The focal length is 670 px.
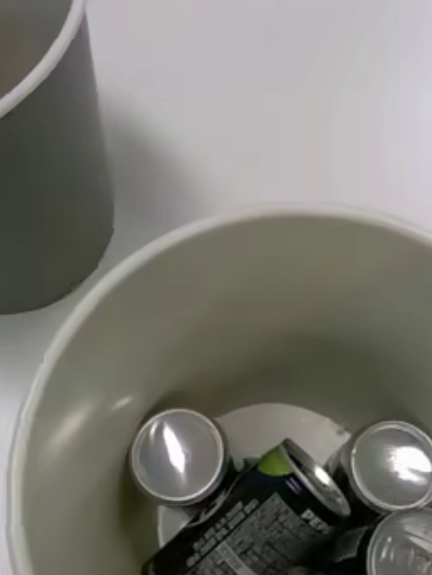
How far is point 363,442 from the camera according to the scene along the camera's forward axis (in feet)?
1.118

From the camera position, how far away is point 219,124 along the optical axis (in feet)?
1.820

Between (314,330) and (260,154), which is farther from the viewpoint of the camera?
(260,154)

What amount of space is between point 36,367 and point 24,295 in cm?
5.4

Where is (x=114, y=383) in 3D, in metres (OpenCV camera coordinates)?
(-0.045, 0.043, 0.296)

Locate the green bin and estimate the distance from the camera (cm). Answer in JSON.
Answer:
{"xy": [100, 344], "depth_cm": 26.8}

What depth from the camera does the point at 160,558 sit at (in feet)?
1.078

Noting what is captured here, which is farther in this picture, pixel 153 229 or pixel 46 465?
pixel 153 229

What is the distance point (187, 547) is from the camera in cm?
32.5

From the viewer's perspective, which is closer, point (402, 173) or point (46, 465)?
point (46, 465)

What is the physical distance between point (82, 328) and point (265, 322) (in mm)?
117

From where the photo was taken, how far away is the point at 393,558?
0.945 feet

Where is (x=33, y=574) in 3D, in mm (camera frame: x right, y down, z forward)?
(-59, 93, 212)

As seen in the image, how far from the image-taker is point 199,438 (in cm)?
34.4

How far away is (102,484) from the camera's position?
31.3 cm

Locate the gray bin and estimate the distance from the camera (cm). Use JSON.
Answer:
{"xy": [14, 190], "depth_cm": 34.2}

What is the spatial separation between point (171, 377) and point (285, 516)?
0.294ft

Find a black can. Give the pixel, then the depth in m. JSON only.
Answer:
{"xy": [236, 555], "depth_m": 0.315}

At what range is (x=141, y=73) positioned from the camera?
1.893 feet

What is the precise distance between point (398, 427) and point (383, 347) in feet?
0.142
